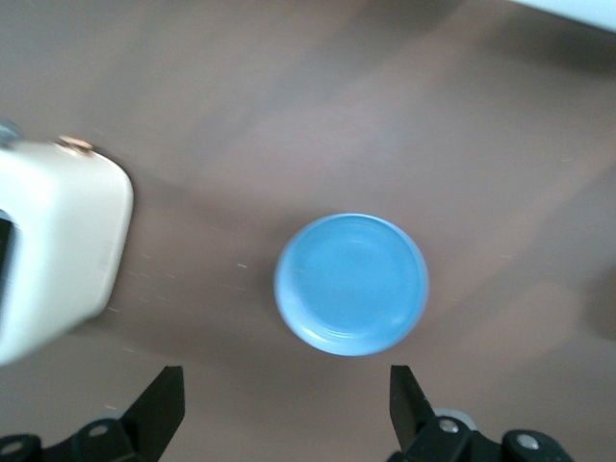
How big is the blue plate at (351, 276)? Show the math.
Actual size ≈ 20.5 cm
Opposite edges: (274, 284), (427, 284)
Size in the image = 427 - 274 = 153 px
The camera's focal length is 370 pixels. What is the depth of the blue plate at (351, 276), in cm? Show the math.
Depth = focal length × actual size / size in the image = 370 × 20.5 / 153 = 49.6 cm
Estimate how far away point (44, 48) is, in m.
0.471
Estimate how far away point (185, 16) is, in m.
0.462
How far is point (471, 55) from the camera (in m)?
0.467
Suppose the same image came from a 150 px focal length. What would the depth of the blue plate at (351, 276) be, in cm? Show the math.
Depth = focal length × actual size / size in the image = 150 × 20.5 / 153 = 20.1 cm
